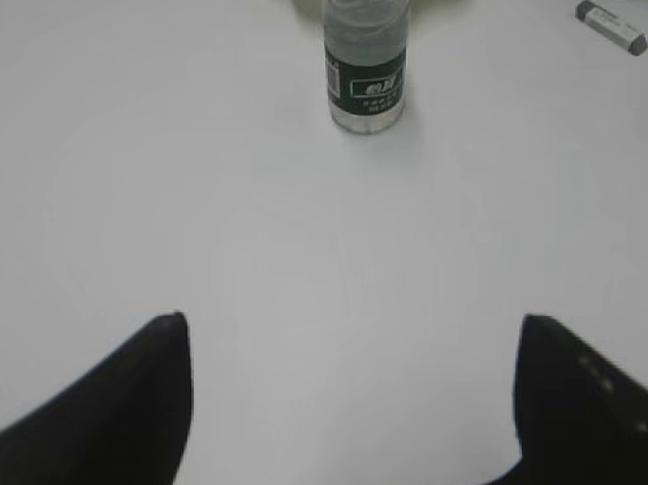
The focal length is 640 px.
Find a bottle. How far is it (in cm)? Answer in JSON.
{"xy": [366, 0], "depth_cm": 39.4}
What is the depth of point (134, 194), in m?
0.472
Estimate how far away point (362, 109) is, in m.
0.464
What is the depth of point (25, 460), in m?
0.073
